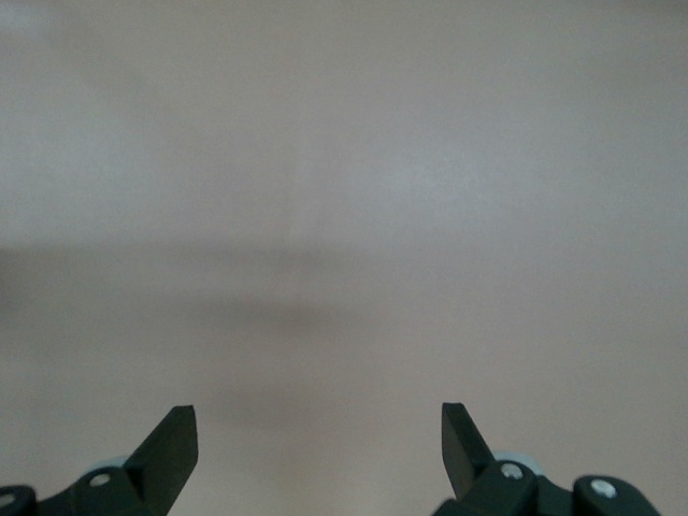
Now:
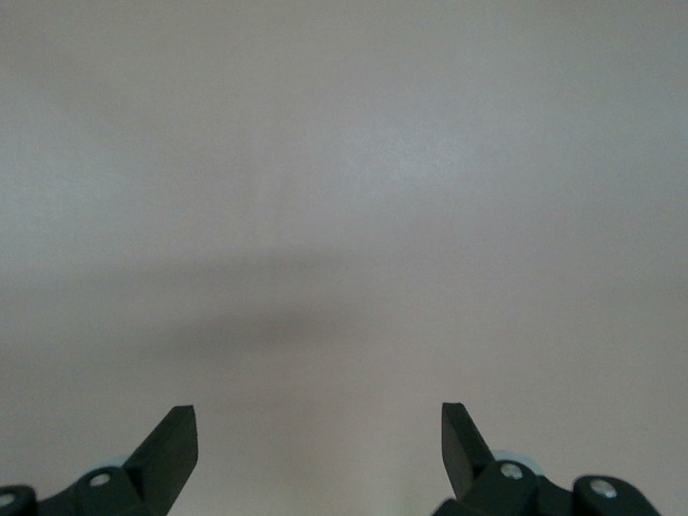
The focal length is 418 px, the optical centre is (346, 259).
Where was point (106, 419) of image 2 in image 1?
[119, 416]
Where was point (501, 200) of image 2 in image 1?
[527, 263]
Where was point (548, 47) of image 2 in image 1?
[593, 123]
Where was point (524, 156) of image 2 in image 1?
[555, 223]
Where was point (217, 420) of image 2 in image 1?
[223, 434]
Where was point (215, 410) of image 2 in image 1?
[223, 423]
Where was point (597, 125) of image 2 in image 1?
[631, 203]
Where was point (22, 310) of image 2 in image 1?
[58, 301]
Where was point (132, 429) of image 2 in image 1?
[142, 429]
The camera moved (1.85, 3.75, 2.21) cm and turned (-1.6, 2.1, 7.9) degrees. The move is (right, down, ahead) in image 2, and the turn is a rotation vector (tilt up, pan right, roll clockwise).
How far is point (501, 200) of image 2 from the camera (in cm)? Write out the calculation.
Same point in image 1: (527, 263)
Lens distortion: small
Corrected for the turn = (527, 263) rotated by (1.6, -2.1, -7.9) degrees = (507, 228)
Shift in y = 228 - 200 = 28 px
Pixels from centre = 228 - 259 = -31 px
Depth = (focal length * move down - pixels from centre * move ahead) / shift = (418 * 3.75 - (-31) * 2.21) / 28 = (1567.5 - (-68.51)) / 28 = 1636.01 / 28 = 58.4 cm
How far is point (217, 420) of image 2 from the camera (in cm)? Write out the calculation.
Same point in image 1: (223, 434)
Lens distortion: small
Corrected for the turn = (223, 434) rotated by (1.6, -2.1, -7.9) degrees = (232, 438)
Shift in y = 438 - 420 = 18 px
Pixels from centre = 438 - 259 = 179 px
Depth = (focal length * move down - pixels from centre * move ahead) / shift = (418 * 3.75 - 179 * 2.21) / 18 = (1567.5 - 395.59) / 18 = 1171.91 / 18 = 65.1 cm
